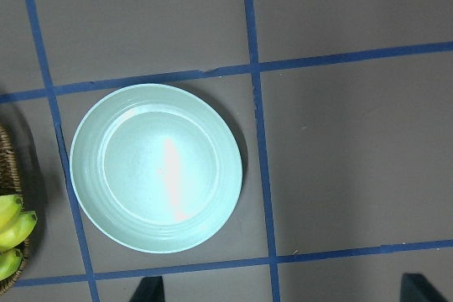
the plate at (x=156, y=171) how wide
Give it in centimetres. approx. 19.7 cm
